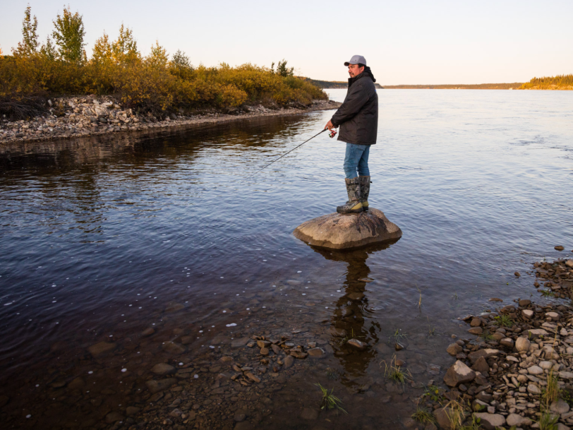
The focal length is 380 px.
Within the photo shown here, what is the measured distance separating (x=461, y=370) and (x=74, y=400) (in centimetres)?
431

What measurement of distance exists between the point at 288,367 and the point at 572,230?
8.48 metres

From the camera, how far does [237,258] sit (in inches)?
312

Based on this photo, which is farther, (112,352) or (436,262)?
(436,262)

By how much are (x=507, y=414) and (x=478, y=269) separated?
399 cm

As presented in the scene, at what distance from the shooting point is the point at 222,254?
811cm

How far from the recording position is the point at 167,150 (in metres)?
23.7

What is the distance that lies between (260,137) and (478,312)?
26.1 m

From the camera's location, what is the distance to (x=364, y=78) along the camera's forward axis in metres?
7.97

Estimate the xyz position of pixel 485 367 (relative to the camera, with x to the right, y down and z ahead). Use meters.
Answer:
(2.34, 1.79, 4.31)

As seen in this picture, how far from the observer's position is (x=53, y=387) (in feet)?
14.5

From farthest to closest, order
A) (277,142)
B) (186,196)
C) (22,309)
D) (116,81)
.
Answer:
(116,81)
(277,142)
(186,196)
(22,309)

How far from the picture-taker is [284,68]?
78.8 metres

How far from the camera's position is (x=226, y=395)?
4197mm

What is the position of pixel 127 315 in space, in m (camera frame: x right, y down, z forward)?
(-2.40, 1.53, 5.87)

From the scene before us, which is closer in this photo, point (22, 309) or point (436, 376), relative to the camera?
point (436, 376)

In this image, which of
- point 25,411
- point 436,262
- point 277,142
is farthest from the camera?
point 277,142

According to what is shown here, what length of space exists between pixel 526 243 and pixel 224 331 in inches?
279

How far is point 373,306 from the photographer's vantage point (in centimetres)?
598

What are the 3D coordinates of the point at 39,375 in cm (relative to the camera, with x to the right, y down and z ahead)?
(-290, 189, 463)

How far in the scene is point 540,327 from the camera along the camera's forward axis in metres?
5.08

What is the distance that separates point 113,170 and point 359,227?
13088 mm
